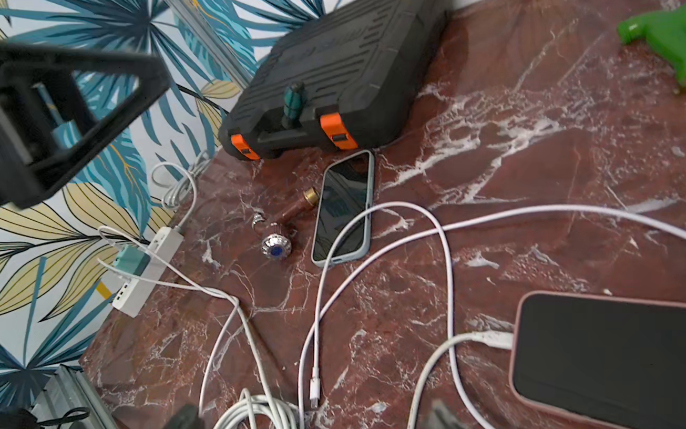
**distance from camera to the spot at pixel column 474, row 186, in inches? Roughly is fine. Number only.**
14

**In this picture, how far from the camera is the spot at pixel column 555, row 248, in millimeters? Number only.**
291

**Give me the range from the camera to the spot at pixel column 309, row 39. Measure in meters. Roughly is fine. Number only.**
0.64

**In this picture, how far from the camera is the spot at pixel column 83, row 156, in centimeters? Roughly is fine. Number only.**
16

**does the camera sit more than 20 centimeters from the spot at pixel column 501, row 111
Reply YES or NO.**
YES

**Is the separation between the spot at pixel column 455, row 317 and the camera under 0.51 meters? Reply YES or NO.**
YES

